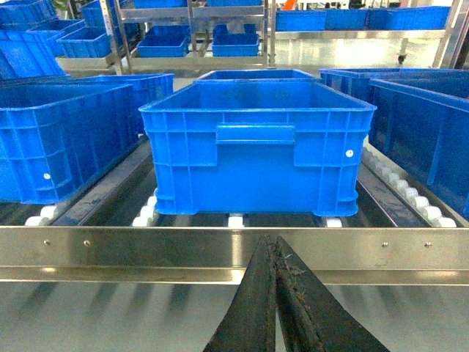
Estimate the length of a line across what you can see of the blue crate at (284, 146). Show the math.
Actual span ≈ 29.3 cm
Edge pixels: (152, 145), (361, 148)
Span in pixels = √((361 - 152)² + (148 - 145)²) = 209 px
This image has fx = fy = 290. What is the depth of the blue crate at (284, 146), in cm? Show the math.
Distance from the camera = focal length · actual span / span in pixels = 290 · 29.3 / 209 = 40.7 cm
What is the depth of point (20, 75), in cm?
100.6
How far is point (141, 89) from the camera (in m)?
0.874
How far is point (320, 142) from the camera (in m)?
0.397
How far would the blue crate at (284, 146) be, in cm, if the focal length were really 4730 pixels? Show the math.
Distance from the camera = focal length · actual span / span in pixels = 4730 · 29.3 / 209 = 663.1 cm
